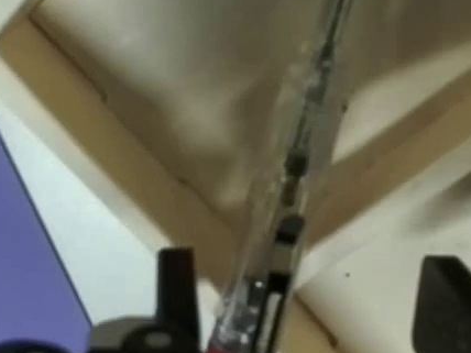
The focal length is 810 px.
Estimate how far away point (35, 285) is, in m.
0.23
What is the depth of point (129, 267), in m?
0.22
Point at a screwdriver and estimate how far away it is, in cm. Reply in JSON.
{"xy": [241, 352], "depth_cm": 17.1}
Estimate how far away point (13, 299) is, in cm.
22.9
